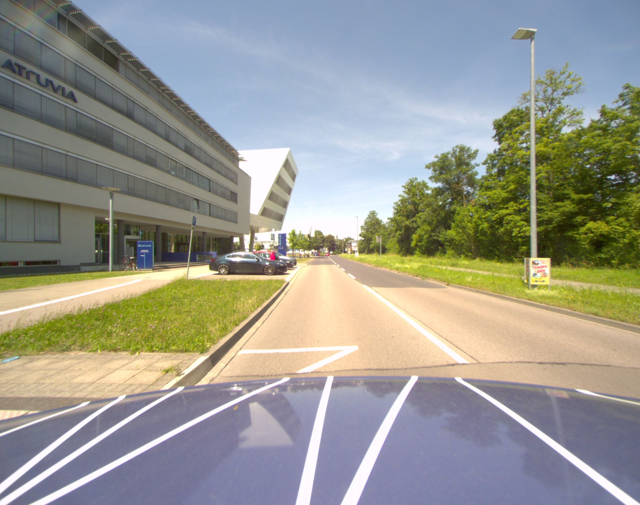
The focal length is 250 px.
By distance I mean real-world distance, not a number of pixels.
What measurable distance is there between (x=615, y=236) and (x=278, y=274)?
21775 mm

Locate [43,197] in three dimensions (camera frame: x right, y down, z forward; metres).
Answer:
(-17.15, -3.42, 16.26)

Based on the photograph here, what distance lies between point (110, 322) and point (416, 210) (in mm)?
53167

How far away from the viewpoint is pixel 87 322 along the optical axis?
496 centimetres

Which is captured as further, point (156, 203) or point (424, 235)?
point (424, 235)

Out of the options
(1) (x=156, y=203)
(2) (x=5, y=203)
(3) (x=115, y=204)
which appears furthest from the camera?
(1) (x=156, y=203)

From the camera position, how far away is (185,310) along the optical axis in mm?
6456

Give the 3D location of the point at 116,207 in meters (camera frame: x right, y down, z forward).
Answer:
(-16.21, -3.60, 20.62)

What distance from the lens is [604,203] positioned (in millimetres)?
14931

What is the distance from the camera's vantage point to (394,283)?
11.9 metres

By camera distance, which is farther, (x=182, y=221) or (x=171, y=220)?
(x=182, y=221)

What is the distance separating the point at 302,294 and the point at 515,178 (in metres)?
24.3

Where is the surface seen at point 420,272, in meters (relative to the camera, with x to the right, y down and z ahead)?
(5.94, 1.15, 14.34)

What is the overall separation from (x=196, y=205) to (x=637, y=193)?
39171 mm

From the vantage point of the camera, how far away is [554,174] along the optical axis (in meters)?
20.1

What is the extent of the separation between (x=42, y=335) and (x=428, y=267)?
1617 cm

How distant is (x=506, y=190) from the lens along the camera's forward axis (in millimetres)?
23346

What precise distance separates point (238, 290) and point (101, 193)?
1779cm

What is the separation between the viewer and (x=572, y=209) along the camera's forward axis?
18.3 m

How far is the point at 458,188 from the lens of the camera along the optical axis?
36.7 metres

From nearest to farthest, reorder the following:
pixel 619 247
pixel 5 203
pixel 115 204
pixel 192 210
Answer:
pixel 619 247, pixel 5 203, pixel 115 204, pixel 192 210

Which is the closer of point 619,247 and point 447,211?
point 619,247

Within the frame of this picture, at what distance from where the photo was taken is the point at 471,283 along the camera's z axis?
9.87 metres
